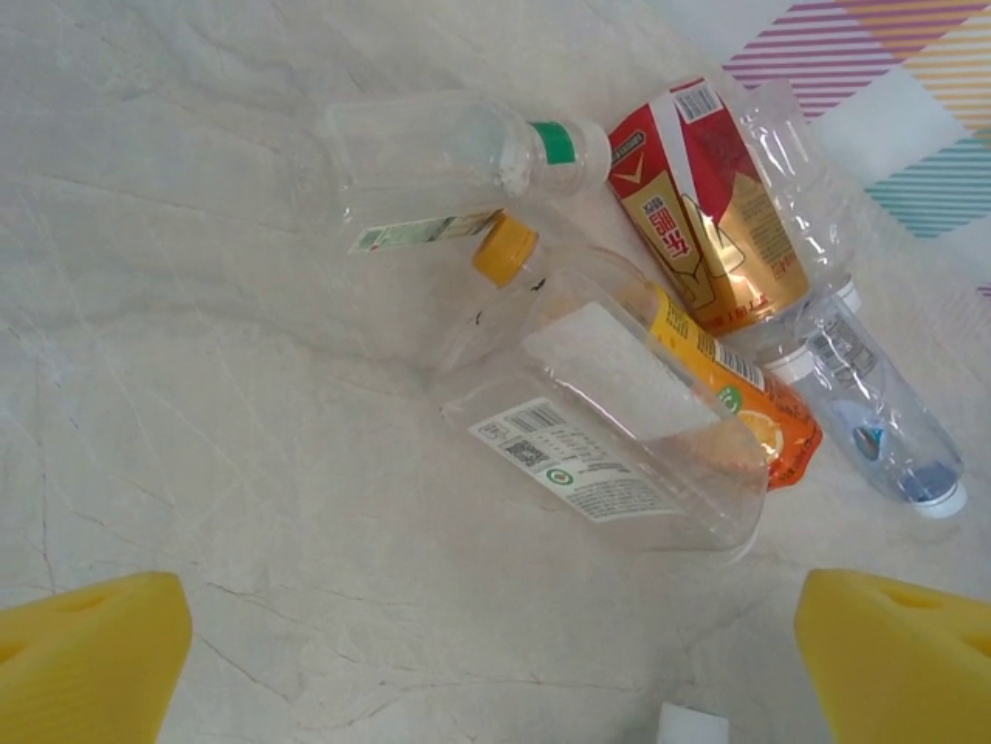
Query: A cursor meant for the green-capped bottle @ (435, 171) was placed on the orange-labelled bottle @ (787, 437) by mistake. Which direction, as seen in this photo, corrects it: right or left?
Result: left
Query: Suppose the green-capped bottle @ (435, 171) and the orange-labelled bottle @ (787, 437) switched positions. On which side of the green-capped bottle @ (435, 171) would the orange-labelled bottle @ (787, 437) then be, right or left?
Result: left
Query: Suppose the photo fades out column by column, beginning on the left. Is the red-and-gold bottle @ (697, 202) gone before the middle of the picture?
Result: no
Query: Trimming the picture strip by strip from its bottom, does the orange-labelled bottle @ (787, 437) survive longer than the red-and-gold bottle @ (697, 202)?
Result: no
